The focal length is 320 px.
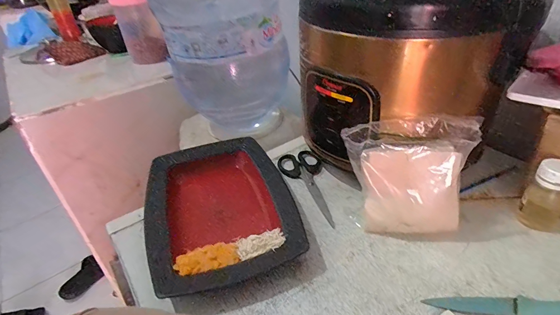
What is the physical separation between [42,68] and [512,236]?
1143mm

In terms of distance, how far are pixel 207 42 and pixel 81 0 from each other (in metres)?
2.051

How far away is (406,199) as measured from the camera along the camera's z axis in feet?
1.136

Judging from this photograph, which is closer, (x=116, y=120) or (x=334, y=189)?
(x=334, y=189)

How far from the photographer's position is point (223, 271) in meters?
0.325

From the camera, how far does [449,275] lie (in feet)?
1.067

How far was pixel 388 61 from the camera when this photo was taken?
0.388m

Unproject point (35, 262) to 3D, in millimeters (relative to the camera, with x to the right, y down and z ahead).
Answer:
(-1179, 507, 1557)

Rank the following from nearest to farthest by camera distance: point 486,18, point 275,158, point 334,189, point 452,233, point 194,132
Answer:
point 486,18 < point 452,233 < point 334,189 < point 275,158 < point 194,132

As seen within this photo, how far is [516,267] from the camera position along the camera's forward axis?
1.081 feet

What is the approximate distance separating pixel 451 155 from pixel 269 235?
205 millimetres

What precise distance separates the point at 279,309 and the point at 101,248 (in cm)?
82.2

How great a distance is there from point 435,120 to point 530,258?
0.576 feet

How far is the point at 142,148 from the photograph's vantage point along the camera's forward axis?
0.886 meters

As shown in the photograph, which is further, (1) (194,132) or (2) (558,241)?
(1) (194,132)

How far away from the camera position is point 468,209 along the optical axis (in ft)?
1.288

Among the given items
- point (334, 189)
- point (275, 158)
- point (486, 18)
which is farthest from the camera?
point (275, 158)

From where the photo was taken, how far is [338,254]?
1.174 ft

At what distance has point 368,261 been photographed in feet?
1.140

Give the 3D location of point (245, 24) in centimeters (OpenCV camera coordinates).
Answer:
(-6.0, -22.9, 55.6)

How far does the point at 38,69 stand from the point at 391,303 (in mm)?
1083

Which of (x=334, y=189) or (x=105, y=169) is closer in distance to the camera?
(x=334, y=189)

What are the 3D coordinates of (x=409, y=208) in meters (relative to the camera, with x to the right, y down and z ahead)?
(0.139, 0.055, 0.348)
